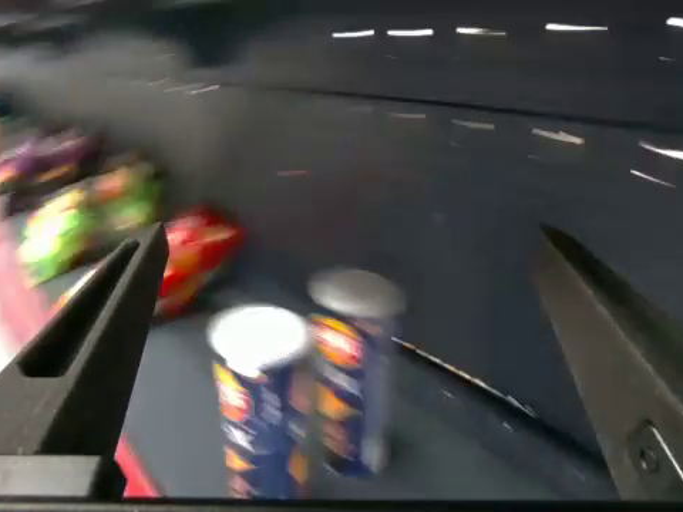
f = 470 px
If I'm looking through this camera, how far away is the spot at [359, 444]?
Around 458 millimetres.
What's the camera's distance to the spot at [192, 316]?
Around 749 millimetres.
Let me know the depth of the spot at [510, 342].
Around 491 millimetres.
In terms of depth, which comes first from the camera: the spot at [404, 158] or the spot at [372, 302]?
The spot at [372, 302].
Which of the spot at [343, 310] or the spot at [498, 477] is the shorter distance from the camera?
The spot at [343, 310].
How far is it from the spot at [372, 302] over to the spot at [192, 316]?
Around 445 millimetres.
